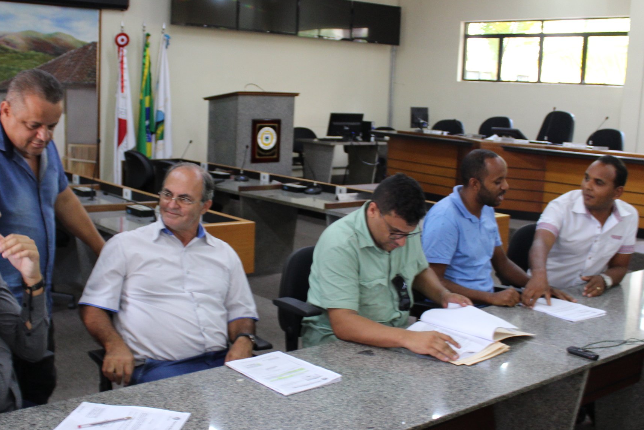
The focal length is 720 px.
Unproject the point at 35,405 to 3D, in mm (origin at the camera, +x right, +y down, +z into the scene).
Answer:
(-803, 532, 1971)

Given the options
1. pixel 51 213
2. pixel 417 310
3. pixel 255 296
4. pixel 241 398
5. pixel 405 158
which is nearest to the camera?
pixel 241 398

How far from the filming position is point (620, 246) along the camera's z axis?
135 inches

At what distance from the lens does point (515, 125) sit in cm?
1016

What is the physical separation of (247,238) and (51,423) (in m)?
2.33

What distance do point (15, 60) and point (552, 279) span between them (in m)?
6.68

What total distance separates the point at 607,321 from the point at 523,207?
523 cm

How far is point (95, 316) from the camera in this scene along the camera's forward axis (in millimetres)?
2263

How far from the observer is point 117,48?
8.74 meters

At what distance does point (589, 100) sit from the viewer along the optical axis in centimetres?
941

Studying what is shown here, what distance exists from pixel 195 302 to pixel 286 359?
0.45m

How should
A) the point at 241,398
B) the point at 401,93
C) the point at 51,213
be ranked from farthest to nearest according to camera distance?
the point at 401,93 → the point at 51,213 → the point at 241,398

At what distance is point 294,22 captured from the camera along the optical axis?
10.2m

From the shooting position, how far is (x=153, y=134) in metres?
8.90

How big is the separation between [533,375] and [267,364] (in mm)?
766

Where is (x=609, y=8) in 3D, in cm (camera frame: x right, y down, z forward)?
(354, -253, 922)

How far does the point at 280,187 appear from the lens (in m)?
5.62

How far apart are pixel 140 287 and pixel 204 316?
23cm

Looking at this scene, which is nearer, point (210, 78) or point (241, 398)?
point (241, 398)

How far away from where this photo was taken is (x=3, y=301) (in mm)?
1852

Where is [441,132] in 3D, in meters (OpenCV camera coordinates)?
(1.47, -1.01, 9.04)

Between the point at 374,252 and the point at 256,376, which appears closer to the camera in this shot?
the point at 256,376
